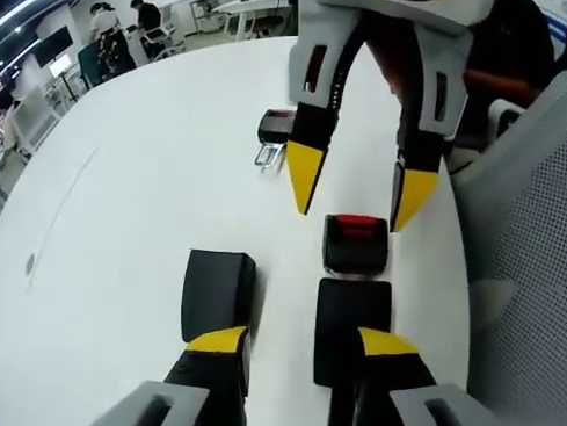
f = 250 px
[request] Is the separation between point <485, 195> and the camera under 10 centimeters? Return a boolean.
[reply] False
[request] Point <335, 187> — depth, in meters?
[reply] Close to 0.233 meters.
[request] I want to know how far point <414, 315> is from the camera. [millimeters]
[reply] Somewhere near 159 millimeters.
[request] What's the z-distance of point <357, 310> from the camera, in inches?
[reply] Somewhere near 5.6 inches.
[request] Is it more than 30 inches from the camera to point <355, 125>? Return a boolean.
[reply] False
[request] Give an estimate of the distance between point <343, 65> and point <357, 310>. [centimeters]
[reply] Straight line: 14.7 centimeters.
